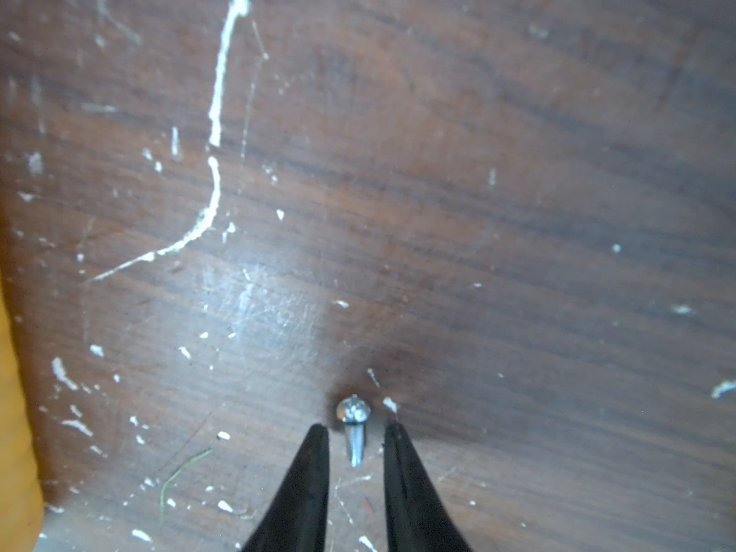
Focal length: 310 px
1. Which one is closer up, pixel (516, 132) or pixel (259, 351)?
pixel (516, 132)
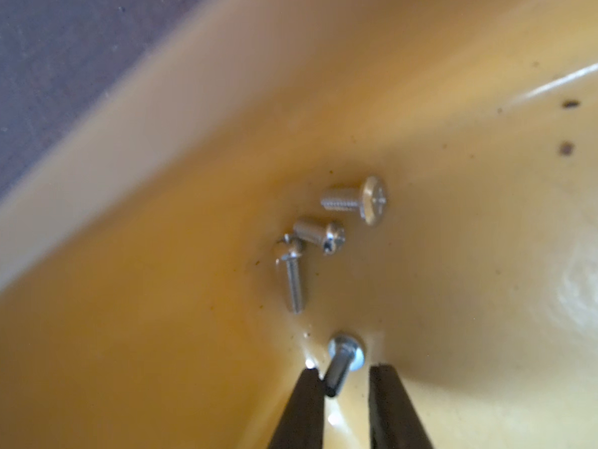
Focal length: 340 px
2. Which one is closer up, pixel (388, 321) or pixel (57, 112)?
pixel (388, 321)
